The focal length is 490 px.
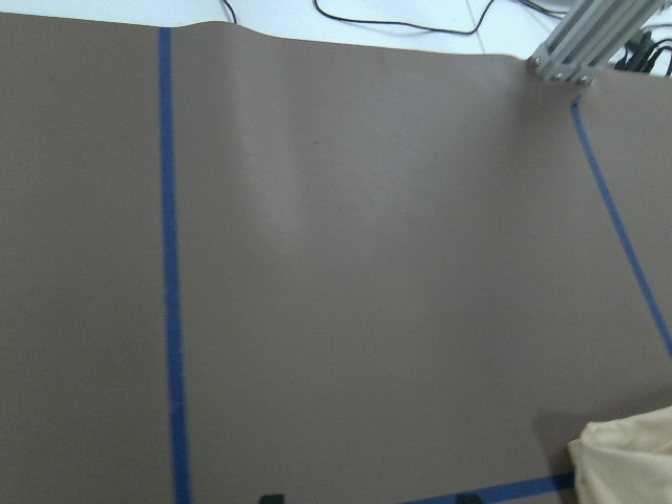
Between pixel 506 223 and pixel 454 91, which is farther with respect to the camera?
pixel 454 91

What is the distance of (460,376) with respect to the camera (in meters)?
0.369

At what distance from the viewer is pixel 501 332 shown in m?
0.389

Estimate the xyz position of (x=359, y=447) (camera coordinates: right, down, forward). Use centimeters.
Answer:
(1.6, 13.3, 33.7)

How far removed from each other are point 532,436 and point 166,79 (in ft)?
1.396

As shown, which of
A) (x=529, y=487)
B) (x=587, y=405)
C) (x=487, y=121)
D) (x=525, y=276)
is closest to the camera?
(x=529, y=487)

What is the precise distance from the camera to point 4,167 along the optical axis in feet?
1.252

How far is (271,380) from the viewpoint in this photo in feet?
1.141

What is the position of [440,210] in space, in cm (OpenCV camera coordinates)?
(9.1, -3.9, 43.0)

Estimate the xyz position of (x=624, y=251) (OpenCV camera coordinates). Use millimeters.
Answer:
(259, -3, 439)

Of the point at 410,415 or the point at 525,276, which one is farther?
the point at 525,276

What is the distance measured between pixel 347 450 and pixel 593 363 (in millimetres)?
210

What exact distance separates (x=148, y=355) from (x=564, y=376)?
31.3cm

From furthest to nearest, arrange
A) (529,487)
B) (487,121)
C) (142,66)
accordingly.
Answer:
1. (487,121)
2. (142,66)
3. (529,487)

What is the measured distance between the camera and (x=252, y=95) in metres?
0.452

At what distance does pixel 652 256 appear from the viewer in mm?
441

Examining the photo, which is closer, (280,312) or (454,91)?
(280,312)

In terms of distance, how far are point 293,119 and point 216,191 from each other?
0.103 metres

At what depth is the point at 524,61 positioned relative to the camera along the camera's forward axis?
524 mm

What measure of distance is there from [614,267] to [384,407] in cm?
24.6

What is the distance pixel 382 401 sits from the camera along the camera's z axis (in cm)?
35.3

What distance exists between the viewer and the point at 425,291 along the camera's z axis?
395 mm

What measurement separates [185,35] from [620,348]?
1.568ft
